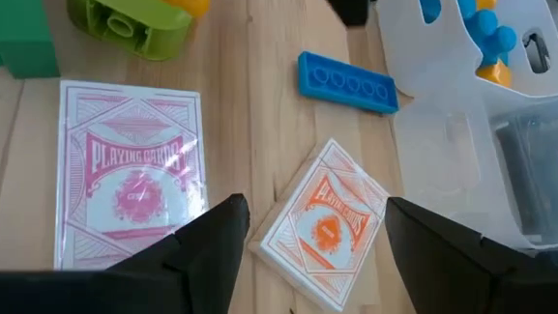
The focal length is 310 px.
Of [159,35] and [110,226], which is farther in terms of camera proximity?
[159,35]

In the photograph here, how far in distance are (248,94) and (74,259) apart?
0.449ft

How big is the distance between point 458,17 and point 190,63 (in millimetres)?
196

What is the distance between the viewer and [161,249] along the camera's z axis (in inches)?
2.67

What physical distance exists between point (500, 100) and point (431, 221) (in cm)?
29.2

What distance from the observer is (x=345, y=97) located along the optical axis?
9.57 inches

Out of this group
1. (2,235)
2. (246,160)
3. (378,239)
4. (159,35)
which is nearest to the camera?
(2,235)

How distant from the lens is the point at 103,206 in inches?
5.60

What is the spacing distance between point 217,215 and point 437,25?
24.3cm

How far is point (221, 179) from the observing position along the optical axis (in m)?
0.192

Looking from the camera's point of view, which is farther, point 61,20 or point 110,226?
point 61,20

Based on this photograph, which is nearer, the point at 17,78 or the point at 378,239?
the point at 17,78

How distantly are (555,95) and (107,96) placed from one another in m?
0.381

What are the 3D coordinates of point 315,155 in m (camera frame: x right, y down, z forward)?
(0.025, -0.001, 0.212)

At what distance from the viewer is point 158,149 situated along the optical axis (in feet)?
0.526

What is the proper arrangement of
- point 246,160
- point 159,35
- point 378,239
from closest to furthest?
point 159,35 < point 246,160 < point 378,239

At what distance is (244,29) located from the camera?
233mm

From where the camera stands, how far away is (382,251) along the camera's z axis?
0.772ft

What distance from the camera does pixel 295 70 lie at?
245mm

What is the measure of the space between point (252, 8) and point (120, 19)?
108 millimetres

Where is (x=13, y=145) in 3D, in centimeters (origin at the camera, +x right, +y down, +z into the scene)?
(-12.3, -0.5, 14.8)

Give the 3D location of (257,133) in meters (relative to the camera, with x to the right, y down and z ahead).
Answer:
(-0.014, -0.016, 0.213)

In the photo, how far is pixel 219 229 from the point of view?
0.078 m
